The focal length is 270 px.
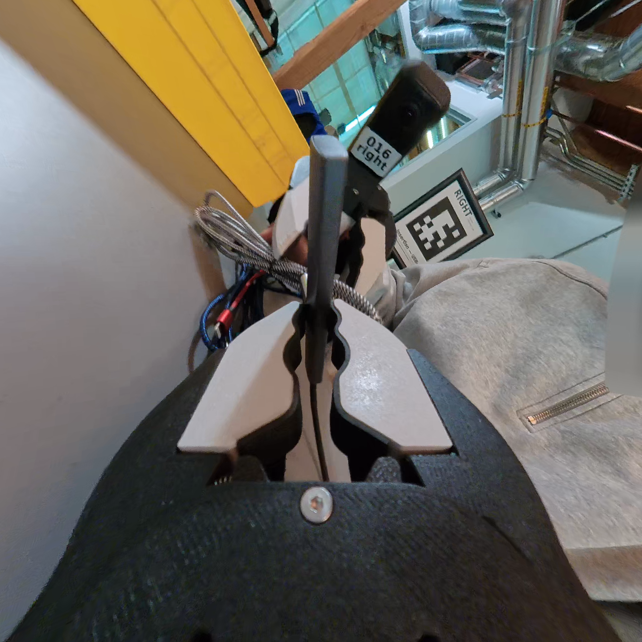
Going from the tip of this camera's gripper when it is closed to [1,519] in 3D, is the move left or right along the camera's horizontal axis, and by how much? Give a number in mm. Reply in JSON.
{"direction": "left", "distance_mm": 74}

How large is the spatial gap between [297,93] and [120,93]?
8.461ft

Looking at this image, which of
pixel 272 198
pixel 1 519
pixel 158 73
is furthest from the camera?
pixel 272 198

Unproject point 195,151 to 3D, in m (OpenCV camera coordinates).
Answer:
(-0.130, -0.175, 0.279)

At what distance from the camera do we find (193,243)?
193mm

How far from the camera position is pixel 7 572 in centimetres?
6.1

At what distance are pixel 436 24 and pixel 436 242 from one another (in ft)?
12.584

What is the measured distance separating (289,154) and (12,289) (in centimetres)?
29.9

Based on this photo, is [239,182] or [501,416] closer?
[501,416]

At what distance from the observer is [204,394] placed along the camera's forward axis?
77 millimetres

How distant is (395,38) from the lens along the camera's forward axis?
12.595ft

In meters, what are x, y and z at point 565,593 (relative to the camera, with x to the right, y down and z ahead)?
(0.039, 0.043, 0.043)

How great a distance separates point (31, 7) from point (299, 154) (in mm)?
214

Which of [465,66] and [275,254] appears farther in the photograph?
[465,66]

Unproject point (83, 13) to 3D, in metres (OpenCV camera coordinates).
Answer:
(-0.186, -0.240, 0.211)

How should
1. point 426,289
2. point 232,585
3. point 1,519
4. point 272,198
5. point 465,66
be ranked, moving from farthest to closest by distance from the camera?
point 465,66 > point 426,289 > point 272,198 > point 1,519 > point 232,585

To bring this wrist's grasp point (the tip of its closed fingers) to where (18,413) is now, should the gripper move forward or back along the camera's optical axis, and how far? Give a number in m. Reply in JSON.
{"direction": "back", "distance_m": 0.069}

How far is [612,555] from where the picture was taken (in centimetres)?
20.1

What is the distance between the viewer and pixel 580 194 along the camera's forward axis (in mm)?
2521

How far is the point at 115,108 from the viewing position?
0.189m

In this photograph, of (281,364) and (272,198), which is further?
(272,198)

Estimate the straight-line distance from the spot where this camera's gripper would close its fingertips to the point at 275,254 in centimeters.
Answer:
5.1

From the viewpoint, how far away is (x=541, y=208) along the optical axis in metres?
2.651

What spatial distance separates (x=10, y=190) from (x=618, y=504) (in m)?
0.412

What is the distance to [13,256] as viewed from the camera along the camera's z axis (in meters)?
0.092

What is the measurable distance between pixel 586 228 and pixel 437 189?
251.6 centimetres

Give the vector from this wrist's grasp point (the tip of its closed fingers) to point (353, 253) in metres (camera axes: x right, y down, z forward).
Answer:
(0.026, -0.042, 0.063)
